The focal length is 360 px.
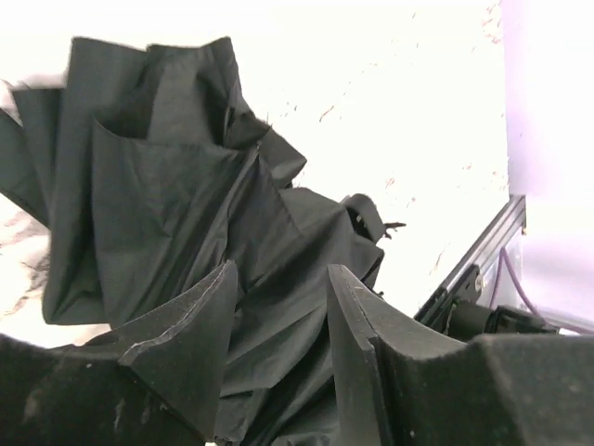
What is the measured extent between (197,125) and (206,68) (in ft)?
0.12

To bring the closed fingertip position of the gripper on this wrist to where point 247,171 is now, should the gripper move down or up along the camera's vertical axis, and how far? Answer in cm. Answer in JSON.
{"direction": "up", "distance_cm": 5.2}

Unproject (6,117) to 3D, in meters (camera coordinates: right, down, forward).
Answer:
(-0.144, -0.054, 0.178)

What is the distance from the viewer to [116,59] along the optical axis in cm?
19.7

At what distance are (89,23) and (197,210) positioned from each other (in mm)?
115

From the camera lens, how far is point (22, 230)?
0.623ft

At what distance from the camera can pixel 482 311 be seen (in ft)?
1.72

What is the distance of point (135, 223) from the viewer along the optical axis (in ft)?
0.66

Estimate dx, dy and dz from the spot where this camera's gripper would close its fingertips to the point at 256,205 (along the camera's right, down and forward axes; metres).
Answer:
(-0.020, -0.032, 0.077)

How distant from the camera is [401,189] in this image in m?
0.42

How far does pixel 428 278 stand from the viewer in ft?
1.67

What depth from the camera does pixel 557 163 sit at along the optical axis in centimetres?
61.6

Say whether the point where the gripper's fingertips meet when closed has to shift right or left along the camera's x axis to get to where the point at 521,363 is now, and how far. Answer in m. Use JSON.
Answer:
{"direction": "right", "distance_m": 0.027}

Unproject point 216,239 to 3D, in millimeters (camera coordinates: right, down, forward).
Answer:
(-48, 7, 209)

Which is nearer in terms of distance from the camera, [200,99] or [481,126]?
[200,99]

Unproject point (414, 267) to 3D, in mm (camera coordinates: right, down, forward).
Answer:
(151, 52, 476)

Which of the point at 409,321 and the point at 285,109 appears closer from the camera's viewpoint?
the point at 409,321

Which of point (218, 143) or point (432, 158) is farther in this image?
point (432, 158)

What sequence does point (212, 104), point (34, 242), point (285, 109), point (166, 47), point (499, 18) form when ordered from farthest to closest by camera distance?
point (499, 18) → point (285, 109) → point (212, 104) → point (166, 47) → point (34, 242)

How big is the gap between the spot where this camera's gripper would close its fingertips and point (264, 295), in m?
0.09

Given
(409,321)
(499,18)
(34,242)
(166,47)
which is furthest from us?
(499,18)

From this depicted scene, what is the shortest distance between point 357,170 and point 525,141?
17.21 inches

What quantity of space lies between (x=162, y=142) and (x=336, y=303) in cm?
16.4

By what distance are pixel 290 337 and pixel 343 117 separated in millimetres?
209

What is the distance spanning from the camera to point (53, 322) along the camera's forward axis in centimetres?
19.9

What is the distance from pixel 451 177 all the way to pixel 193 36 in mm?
392

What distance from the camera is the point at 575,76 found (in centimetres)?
53.1
